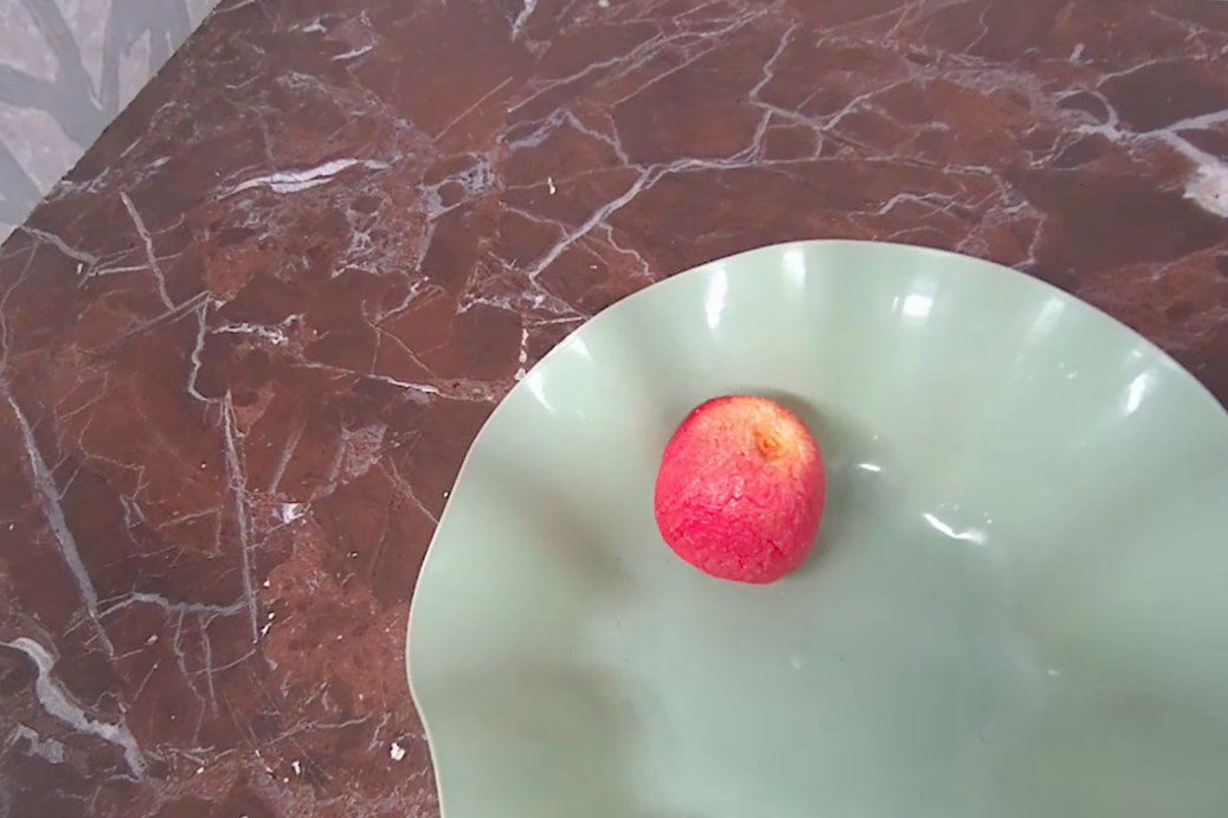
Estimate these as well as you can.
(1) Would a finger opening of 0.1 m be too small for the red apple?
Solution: No.
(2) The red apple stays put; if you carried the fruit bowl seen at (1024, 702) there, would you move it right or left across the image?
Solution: Left.
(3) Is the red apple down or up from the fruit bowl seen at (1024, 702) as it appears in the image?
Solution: Up.
